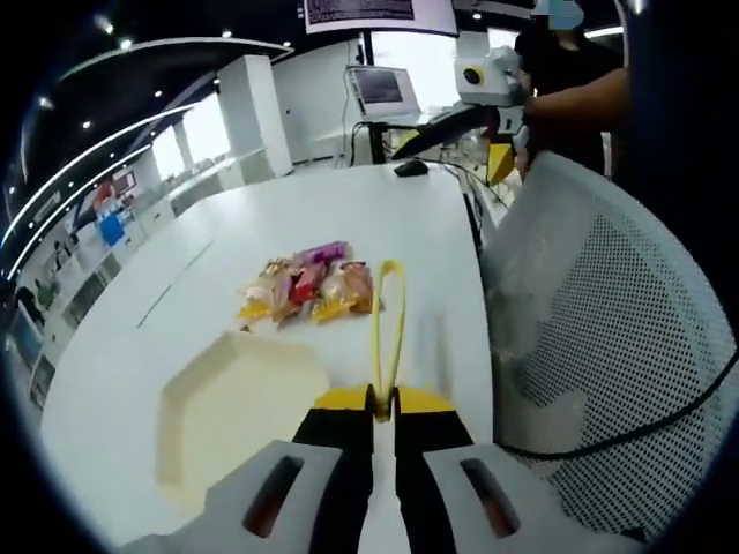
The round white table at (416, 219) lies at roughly 41.9 cm from the camera.
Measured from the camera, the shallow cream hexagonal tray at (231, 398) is 19.0 cm away.
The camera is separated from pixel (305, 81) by 336.9 cm.
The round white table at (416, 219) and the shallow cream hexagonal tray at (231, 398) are 38.4 cm apart.
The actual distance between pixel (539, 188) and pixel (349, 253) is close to 27.8 cm.
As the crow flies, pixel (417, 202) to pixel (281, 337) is 36.8 cm.
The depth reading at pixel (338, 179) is 68.0 cm.
